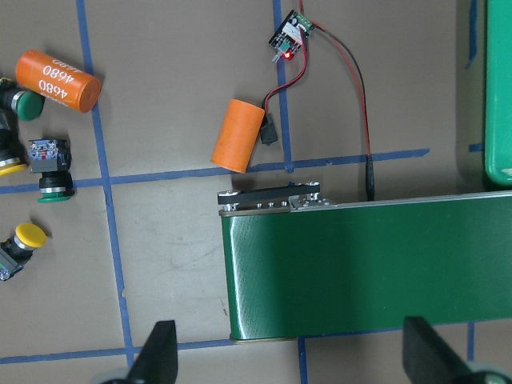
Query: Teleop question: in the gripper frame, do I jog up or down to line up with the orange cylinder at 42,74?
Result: up
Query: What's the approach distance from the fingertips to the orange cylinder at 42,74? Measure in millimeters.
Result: about 281 mm
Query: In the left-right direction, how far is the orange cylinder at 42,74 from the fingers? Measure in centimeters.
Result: 26.2 cm to the left
